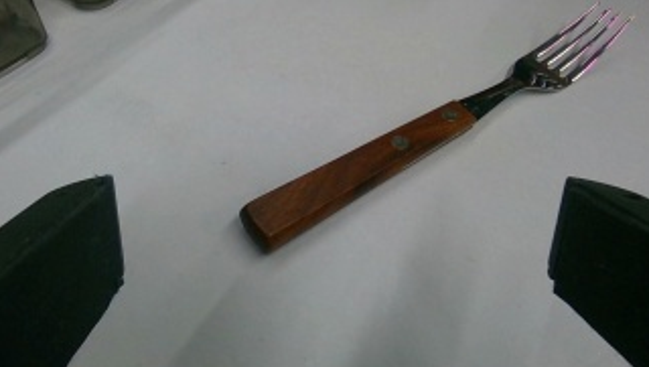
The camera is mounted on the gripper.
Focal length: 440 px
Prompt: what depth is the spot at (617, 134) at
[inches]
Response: 7.6 inches or so.

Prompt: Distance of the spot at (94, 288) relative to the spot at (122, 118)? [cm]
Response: I get 10.1 centimetres.

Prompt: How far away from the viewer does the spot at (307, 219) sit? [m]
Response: 0.140 metres or so.

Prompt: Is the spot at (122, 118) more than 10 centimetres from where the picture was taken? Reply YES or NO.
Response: YES

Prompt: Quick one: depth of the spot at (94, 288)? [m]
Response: Depth: 0.076 metres.

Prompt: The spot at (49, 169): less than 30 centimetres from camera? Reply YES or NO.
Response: YES

